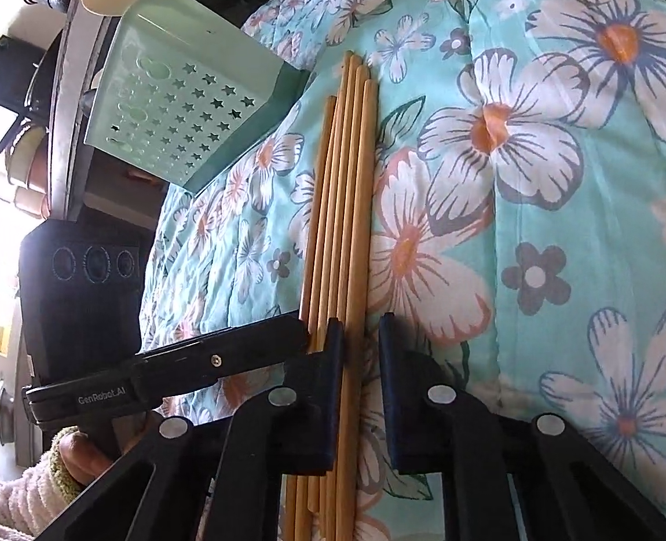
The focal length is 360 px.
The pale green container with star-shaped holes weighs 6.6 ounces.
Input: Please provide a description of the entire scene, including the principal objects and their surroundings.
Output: A bundle of slender wooden sticks lies on a turquoise fabric printed with flowers, next to a pale green container perforated with star-shaped holes. Black gripper jaws extend over the fabric from the lower edge, and another black gripper device marked "GenRobot.AI" reaches in from the left, with part of a person's hand and a light fuzzy sleeve visible near it. Shelving and assorted household items appear in the background on the left.
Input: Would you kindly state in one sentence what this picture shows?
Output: The picture shows black robotic grippers positioned near a bundle of thin wooden sticks on a floral turquoise fabric, with a pale green perforated container nearby.
Input: depth of the floral turquoise quilt seen at (x=622, y=218)
[cm] Number only.
Output: 6.1
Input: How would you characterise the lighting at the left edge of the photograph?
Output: The left edge is brightly lit and partly overexposed.
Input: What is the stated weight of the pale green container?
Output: 6.6 ounces
